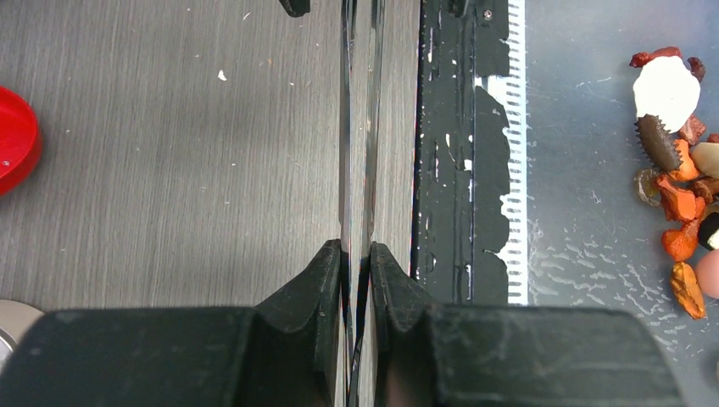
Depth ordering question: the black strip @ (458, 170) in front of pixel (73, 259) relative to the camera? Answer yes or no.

No

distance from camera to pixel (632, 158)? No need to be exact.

That's 44 cm.

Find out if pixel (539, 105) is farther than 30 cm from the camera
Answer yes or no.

Yes

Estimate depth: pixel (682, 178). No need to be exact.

Maybe 44 cm.

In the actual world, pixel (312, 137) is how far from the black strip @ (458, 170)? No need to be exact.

15 cm

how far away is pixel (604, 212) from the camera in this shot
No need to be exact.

Around 42 cm.

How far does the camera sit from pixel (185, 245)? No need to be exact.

Roughly 31 cm.

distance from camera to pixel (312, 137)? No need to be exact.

About 35 cm.

